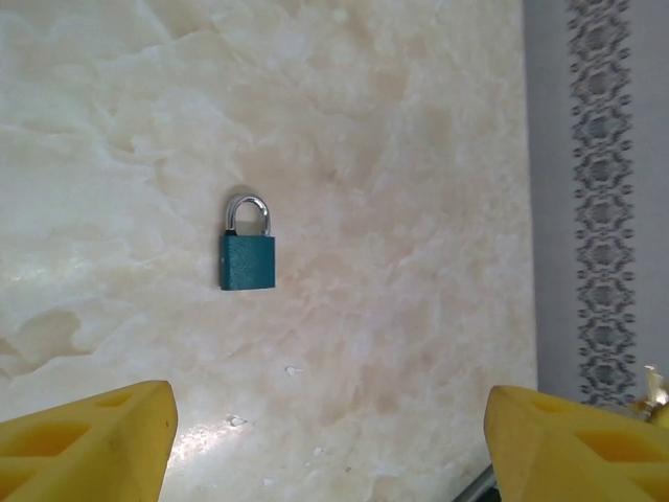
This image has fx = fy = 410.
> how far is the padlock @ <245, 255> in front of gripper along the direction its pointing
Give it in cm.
16.5 cm.
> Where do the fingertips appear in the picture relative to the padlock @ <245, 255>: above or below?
Below.
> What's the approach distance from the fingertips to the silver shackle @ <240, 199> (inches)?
7.4 in.
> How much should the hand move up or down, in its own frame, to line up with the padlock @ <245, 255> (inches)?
Down by 1.7 in.
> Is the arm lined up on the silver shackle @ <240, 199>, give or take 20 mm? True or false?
False.
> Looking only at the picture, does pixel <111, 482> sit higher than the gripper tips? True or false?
False.
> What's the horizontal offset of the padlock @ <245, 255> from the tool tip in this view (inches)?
Left by 2.1 in.
